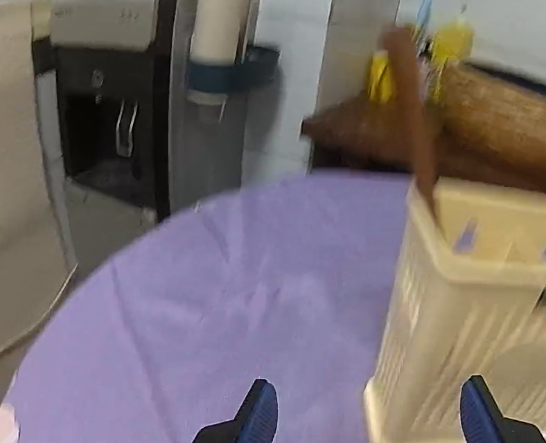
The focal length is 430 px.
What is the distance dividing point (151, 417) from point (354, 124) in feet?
2.18

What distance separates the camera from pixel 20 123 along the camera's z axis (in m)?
0.76

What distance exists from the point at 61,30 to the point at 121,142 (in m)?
0.27

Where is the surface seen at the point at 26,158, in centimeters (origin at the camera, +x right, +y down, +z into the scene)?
(-53.8, -14.8, 80.1)

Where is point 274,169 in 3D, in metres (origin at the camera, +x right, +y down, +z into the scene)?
(0.000, -0.116, 0.946)

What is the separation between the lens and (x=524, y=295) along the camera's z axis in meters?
0.15

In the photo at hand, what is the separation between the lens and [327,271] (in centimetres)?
37.7

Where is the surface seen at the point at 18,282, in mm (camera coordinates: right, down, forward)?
(-607, 115, 863)

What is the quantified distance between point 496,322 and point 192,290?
0.833 ft

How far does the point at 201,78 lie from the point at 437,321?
605 millimetres

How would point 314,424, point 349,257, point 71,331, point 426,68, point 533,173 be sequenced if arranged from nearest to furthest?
point 314,424
point 71,331
point 349,257
point 533,173
point 426,68

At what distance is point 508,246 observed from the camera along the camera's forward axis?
0.21m

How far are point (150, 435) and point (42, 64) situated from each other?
807mm

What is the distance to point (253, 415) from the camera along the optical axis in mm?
96

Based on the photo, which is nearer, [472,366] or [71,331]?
[472,366]

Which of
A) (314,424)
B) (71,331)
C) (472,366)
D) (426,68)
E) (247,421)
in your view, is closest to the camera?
(247,421)

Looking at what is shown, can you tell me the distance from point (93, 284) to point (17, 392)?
0.12 m

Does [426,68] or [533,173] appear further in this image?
[426,68]

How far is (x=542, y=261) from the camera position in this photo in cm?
21.5

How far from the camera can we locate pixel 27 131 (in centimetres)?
78.2

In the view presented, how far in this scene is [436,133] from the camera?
77.6 centimetres

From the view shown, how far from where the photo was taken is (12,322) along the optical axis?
866 millimetres

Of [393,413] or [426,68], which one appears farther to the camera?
[426,68]
